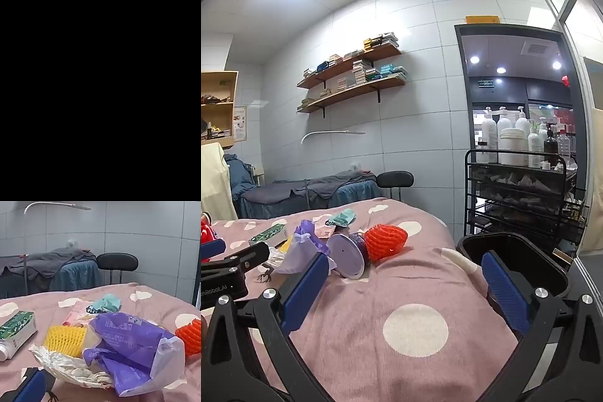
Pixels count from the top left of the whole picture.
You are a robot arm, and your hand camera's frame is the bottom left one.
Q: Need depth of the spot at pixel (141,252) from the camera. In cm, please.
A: The spot at pixel (141,252) sits about 144.3 cm away.
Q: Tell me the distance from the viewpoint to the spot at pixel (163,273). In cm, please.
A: It's 142.4 cm away.
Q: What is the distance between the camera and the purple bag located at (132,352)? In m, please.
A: The camera is 0.208 m from the purple bag located at (132,352).
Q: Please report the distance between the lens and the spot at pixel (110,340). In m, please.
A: Looks like 0.238 m.
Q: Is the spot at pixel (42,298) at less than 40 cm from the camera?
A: no
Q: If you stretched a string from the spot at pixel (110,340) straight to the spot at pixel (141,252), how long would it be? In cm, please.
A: Close to 130.9 cm.
